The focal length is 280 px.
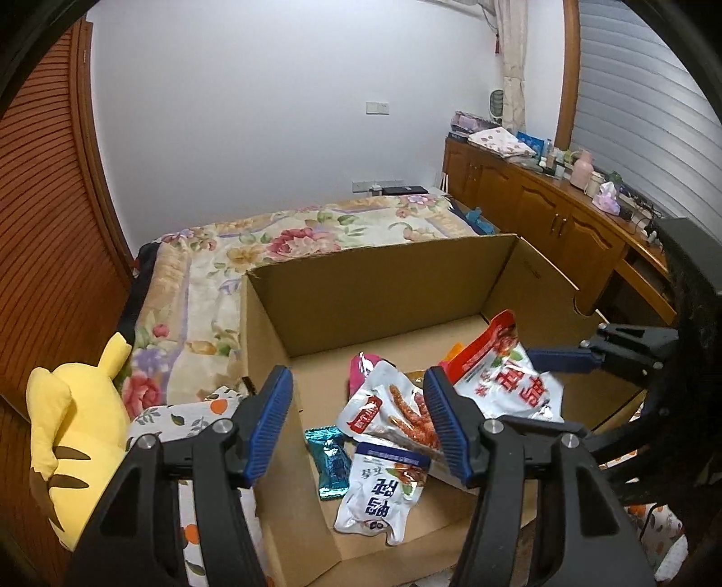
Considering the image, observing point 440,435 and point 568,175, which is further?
point 568,175

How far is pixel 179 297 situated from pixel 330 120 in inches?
58.35

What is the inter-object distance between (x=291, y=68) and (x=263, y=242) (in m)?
1.204

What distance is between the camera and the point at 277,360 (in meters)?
0.236

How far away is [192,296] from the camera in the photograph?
0.734 m

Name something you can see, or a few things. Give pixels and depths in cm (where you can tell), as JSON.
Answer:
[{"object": "yellow plush toy", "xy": [71, 428]}, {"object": "blue-topped white pouch", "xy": [384, 492], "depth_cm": 18.1}, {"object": "open cardboard box", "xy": [384, 294], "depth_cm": 28.2}, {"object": "teal candy", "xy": [331, 465], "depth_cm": 20.2}, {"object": "floral bedspread", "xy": [293, 239], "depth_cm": 101.6}]

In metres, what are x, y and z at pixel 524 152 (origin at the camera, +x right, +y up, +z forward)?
(1.025, 0.911, 1.318)

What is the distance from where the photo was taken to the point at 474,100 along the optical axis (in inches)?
64.41

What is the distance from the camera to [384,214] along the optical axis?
117.8 cm

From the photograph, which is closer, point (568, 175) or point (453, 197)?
point (568, 175)

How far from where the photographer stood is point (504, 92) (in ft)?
4.312

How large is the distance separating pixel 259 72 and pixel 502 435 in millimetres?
1889

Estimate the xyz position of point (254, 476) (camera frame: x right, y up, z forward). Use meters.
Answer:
(-0.030, -0.051, 0.065)

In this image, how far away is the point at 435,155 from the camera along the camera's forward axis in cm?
192.1

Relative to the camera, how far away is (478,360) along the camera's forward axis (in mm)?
158

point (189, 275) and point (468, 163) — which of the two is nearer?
point (189, 275)

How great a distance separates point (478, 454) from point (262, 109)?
6.139 ft

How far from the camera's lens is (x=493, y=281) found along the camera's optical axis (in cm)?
32.3
